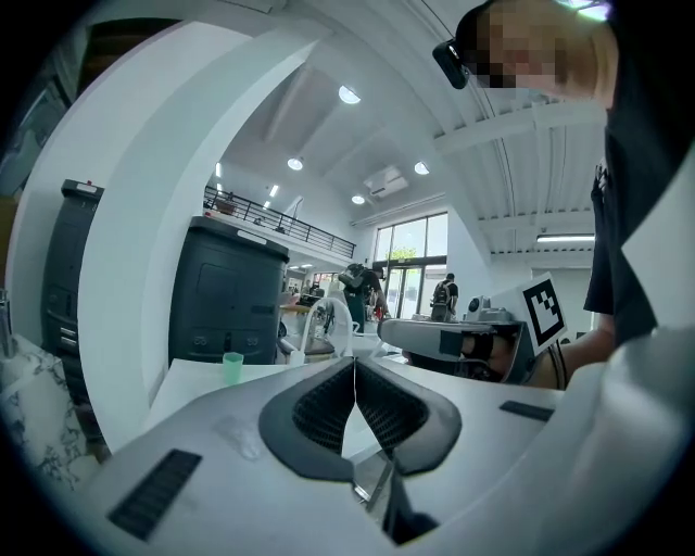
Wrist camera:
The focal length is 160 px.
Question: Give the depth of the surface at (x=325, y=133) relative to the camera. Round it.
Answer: 3.7 meters.

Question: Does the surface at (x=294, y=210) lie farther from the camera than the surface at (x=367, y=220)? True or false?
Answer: false

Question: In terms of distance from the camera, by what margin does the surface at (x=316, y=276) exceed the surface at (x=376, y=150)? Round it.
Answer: About 3.1 meters further away.

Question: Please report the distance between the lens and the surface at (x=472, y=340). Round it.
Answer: Maybe 0.1 meters.

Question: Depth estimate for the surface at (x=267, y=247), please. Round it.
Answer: Maybe 0.7 meters.

